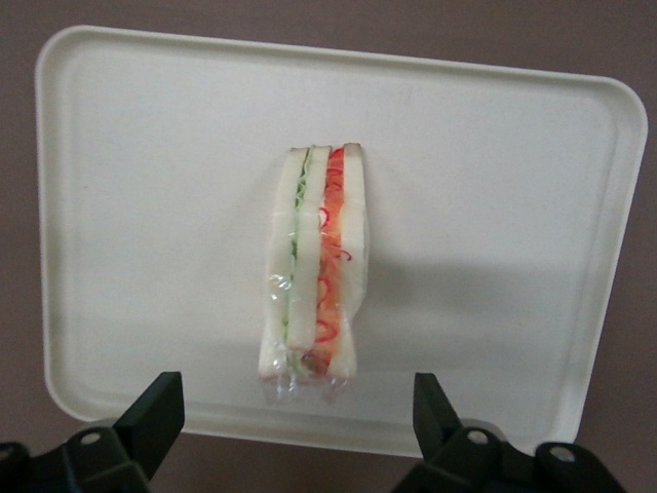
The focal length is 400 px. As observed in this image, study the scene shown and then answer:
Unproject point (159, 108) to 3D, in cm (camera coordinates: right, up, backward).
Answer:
(-10.9, 9.1, -25.2)

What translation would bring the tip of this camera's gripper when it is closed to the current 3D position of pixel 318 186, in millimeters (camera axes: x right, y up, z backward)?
(6, 85, -34)

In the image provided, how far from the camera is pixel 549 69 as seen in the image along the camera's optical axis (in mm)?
243

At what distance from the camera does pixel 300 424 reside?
0.290m

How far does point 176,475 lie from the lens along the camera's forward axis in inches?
11.85

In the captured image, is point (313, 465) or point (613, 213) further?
point (313, 465)

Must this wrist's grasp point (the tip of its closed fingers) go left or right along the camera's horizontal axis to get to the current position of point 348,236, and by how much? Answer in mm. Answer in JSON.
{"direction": "right", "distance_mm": 20}

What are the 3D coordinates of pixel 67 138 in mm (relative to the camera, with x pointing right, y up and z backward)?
(-172, 74, -257)

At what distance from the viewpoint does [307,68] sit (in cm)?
24.5

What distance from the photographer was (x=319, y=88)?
0.247 metres

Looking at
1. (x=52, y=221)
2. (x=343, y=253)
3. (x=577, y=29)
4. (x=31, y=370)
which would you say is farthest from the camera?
(x=31, y=370)

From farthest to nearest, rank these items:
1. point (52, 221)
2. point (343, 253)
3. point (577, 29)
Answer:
point (52, 221) → point (577, 29) → point (343, 253)

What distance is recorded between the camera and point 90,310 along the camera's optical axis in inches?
10.95

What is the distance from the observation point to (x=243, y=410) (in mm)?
289

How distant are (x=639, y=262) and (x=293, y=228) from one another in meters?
0.235

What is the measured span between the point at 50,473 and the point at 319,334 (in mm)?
98

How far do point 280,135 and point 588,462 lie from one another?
223 mm

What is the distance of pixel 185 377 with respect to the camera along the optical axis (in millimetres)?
285

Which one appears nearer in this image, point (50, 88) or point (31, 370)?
point (50, 88)

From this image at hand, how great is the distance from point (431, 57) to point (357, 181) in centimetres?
10.1

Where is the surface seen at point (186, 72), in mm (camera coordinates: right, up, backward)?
(-91, 112, -248)

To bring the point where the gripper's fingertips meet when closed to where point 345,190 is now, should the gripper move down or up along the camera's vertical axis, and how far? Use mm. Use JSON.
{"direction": "up", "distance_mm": 82}

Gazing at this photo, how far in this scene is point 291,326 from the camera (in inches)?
6.67

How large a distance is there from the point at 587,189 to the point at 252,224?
0.218 metres

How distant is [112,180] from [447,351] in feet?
0.832

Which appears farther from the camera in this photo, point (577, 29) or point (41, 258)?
point (41, 258)

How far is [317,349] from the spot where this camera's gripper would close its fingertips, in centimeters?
1.4
